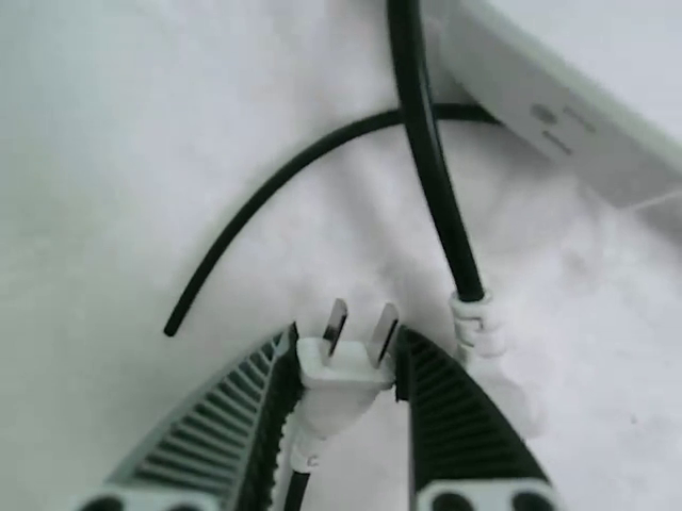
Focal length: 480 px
1. how far is pixel (223, 446) from pixel (667, 95) in real life
Round it. Tell me briefly.
Somewhere around 10cm.
2. From the camera's point of view, which is nearer: pixel (280, 23) or pixel (239, 452)? Tell me briefly.
Pixel (239, 452) is nearer.
3. I'd like to know which is nearer the camera: pixel (432, 376) or pixel (667, 95). Tell me briefly.
That's pixel (667, 95).
4. What's the distance from my viewpoint to pixel (223, 446)? Round it. Tell me briefly.
It's 9cm away.
5. At what distance from the camera does pixel (250, 454) appear? Round it. Tell me briefly.
The camera is 9cm from pixel (250, 454).
6. Tell me the distance between the camera and pixel (473, 422). Round it. Tell me briefly.
Maybe 9cm.
